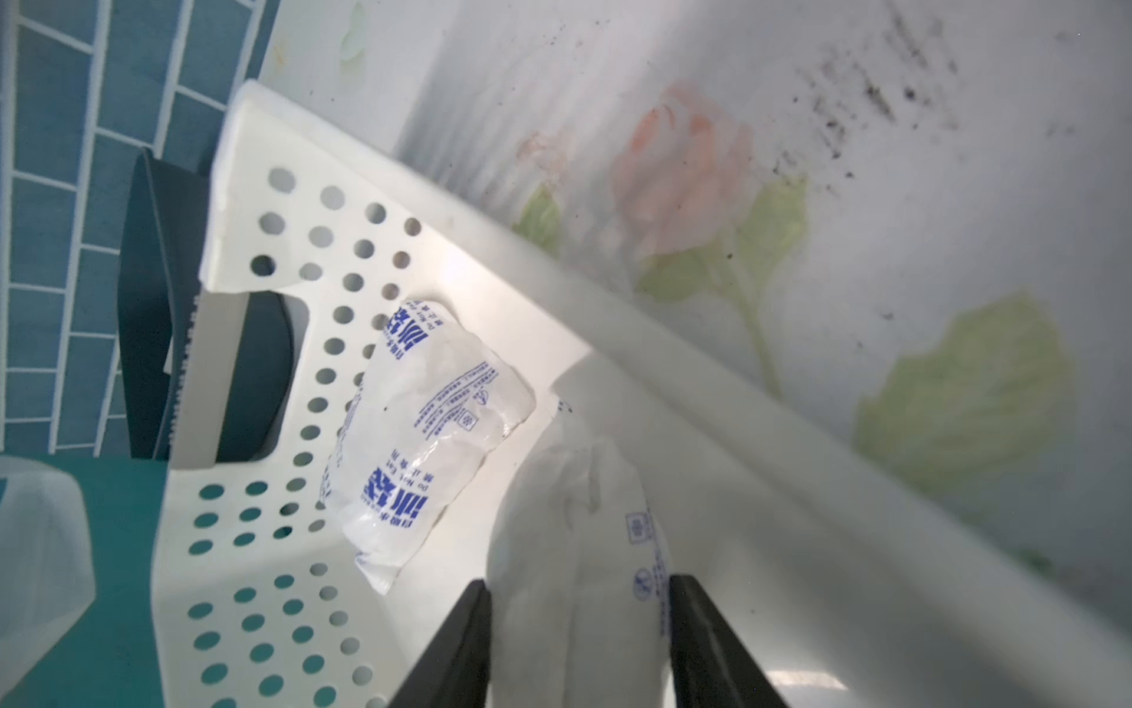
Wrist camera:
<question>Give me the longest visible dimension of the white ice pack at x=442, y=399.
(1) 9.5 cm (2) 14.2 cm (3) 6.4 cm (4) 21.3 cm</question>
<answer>(1) 9.5 cm</answer>
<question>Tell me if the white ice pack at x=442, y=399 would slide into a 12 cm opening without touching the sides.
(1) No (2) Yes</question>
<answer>(2) Yes</answer>
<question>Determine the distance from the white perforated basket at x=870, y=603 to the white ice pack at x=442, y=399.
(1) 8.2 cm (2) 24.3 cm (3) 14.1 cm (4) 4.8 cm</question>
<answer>(3) 14.1 cm</answer>
